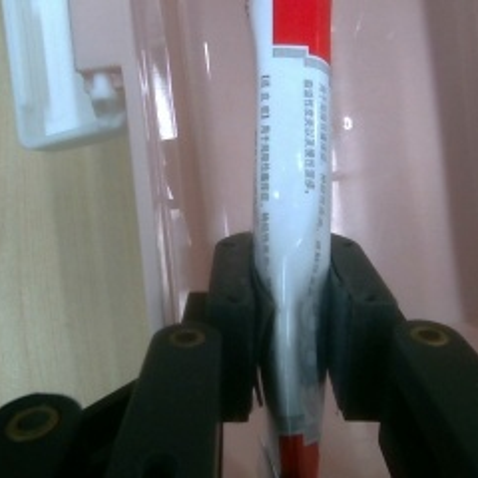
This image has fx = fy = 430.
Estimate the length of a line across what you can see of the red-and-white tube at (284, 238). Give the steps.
True span ≈ 1.4 cm
Opposite edges: (255, 238), (329, 238)
Span in pixels = 329 - 255 = 74 px
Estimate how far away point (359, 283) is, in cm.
7.9
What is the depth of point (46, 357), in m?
0.202
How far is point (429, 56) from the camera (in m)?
0.200
